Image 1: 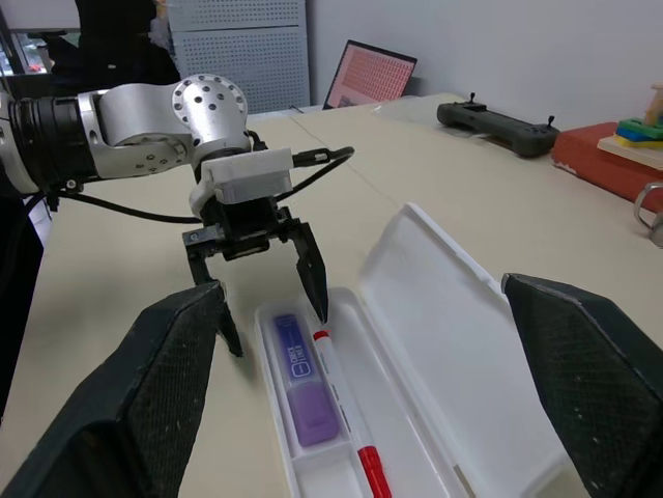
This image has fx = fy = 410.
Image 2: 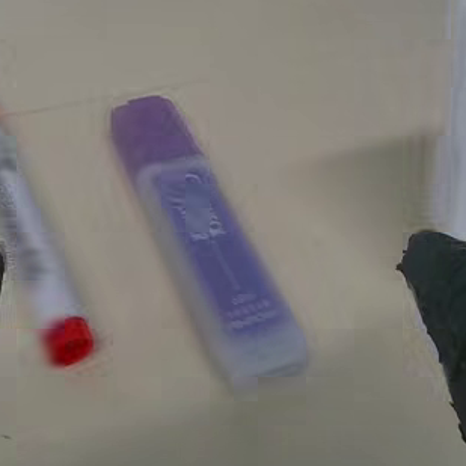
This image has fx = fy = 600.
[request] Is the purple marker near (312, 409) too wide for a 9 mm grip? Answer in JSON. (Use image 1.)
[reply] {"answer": true}
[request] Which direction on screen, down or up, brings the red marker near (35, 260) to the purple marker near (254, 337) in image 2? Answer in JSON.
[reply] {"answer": "down"}
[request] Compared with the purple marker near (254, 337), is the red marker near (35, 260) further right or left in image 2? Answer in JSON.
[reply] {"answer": "left"}
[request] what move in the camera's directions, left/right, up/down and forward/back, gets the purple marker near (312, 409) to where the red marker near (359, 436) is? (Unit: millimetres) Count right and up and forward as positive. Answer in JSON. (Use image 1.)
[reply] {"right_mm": 30, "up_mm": -17, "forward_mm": 1}
